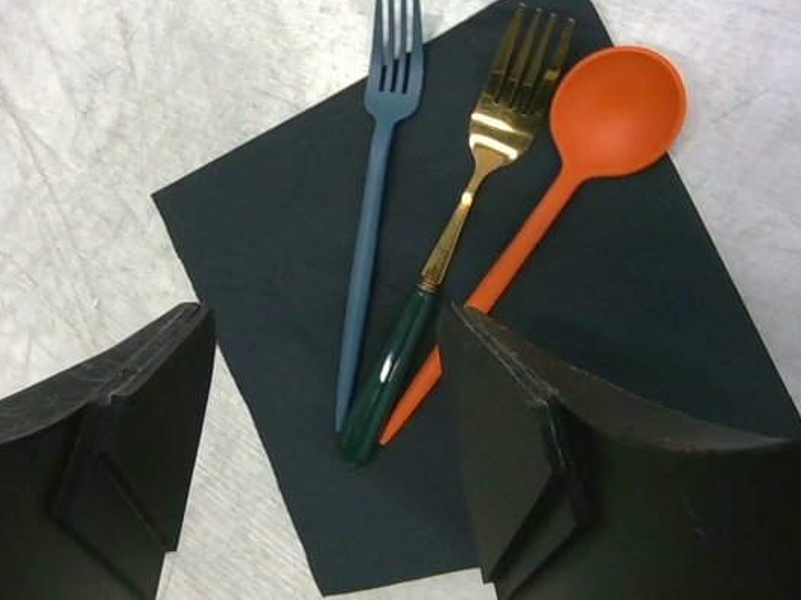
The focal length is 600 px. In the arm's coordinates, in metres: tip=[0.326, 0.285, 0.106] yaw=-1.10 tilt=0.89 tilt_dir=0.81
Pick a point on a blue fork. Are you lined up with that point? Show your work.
Blue fork: pixel (395, 76)
Where the gripper would land, going straight down: (414, 269)
Error right in the picture ≈ -0.007 m
Error up in the picture ≈ 0.078 m
Picture right, in the arm's axes = (cos(yaw), sin(yaw)) = (cos(-1.10), sin(-1.10)) = (0.454, -0.891)
Picture up, in the arm's axes = (-sin(yaw), cos(yaw)) = (0.891, 0.454)
Move = error right × picture right + error up × picture up = -0.007 × (0.454, -0.891) + 0.078 × (0.891, 0.454) = (0.066, 0.042) m
New position = tip + move = (0.326, 0.285) + (0.066, 0.042) = (0.392, 0.327) m
Length of the move = √(0.066² + 0.042²) = 0.078 m
Lined up (within 0.02 m)? 0.078 ≥ 0.02, so no
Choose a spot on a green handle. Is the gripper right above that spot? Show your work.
Green handle: pixel (376, 401)
Where the gripper would land, going straight down: (414, 269)
Error right in the picture ≈ -0.014 m
Error up in the picture ≈ -0.054 m
Picture right, in the arm's axes = (cos(yaw), sin(yaw)) = (cos(-1.10), sin(-1.10)) = (0.454, -0.891)
Picture up, in the arm's axes = (-sin(yaw), cos(yaw)) = (0.891, 0.454)
Move = error right × picture right + error up × picture up = -0.014 × (0.454, -0.891) + (-0.054) × (0.891, 0.454) = (-0.054, -0.012) m
New position = tip + move = (0.326, 0.285) + (-0.054, -0.012) = (0.272, 0.273) m
Length of the move = √((-0.054)² + (-0.012)²) = 0.055 m
Lined up (within 0.02 m)? 0.055 ≥ 0.02, so no
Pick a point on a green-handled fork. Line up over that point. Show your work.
Green-handled fork: pixel (514, 102)
Where the gripper would land, going straight down: (414, 269)
Error right in the picture ≈ 0.038 m
Error up in the picture ≈ 0.065 m
Picture right, in the arm's axes = (cos(yaw), sin(yaw)) = (cos(-1.10), sin(-1.10)) = (0.454, -0.891)
Picture up, in the arm's axes = (-sin(yaw), cos(yaw)) = (0.891, 0.454)
Move = error right × picture right + error up × picture up = 0.038 × (0.454, -0.891) + 0.065 × (0.891, 0.454) = (0.075, -0.004) m
New position = tip + move = (0.326, 0.285) + (0.075, -0.004) = (0.401, 0.281) m
Length of the move = √(0.075² + (-0.004)²) = 0.075 m
Lined up before moving (within 0.02 m)? 0.075 ≥ 0.02, so no
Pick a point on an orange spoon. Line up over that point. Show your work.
Orange spoon: pixel (619, 105)
Where the gripper would land, going straight down: (414, 269)
Error right in the picture ≈ 0.073 m
Error up in the picture ≈ 0.060 m
Picture right, in the arm's axes = (cos(yaw), sin(yaw)) = (cos(-1.10), sin(-1.10)) = (0.454, -0.891)
Picture up, in the arm's axes = (-sin(yaw), cos(yaw)) = (0.891, 0.454)
Move = error right × picture right + error up × picture up = 0.073 × (0.454, -0.891) + 0.060 × (0.891, 0.454) = (0.087, -0.038) m
New position = tip + move = (0.326, 0.285) + (0.087, -0.038) = (0.413, 0.247) m
Length of the move = √(0.087² + (-0.038)²) = 0.095 m
Lined up before moving (within 0.02 m)? 0.095 ≥ 0.02, so no
